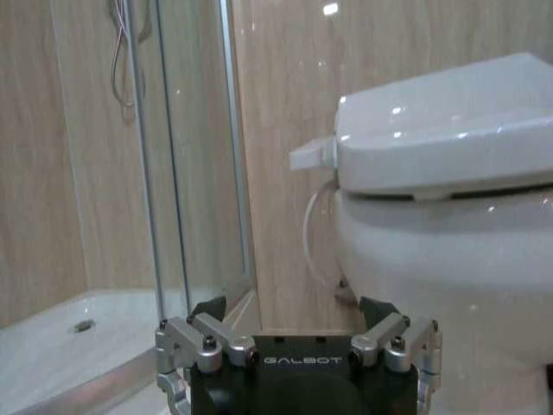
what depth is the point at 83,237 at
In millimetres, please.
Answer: 1330
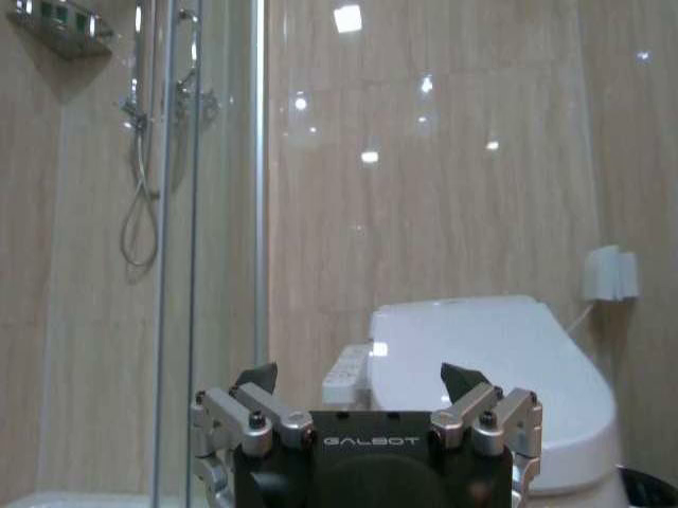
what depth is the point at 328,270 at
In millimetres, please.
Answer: 1183
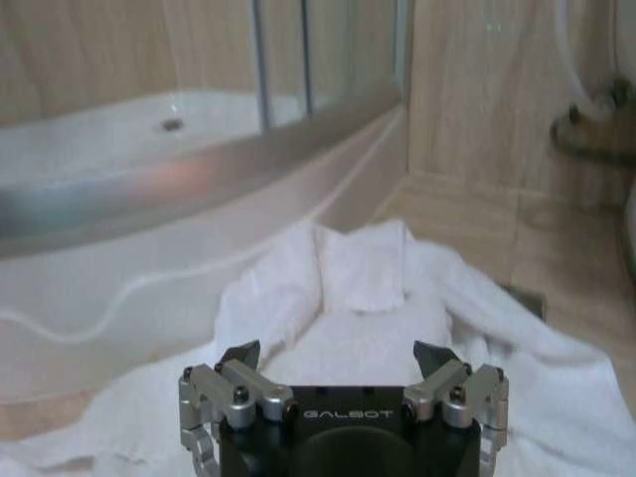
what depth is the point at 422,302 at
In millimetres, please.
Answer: 398
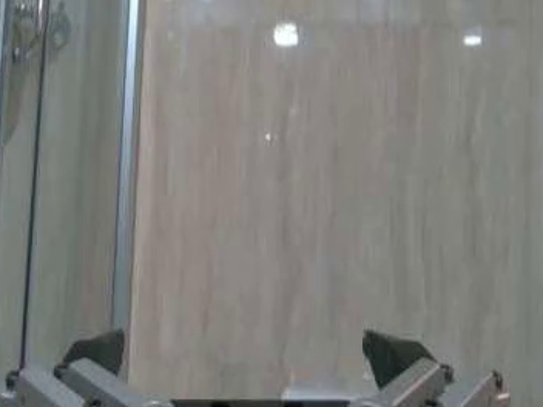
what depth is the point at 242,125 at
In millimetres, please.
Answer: 1194
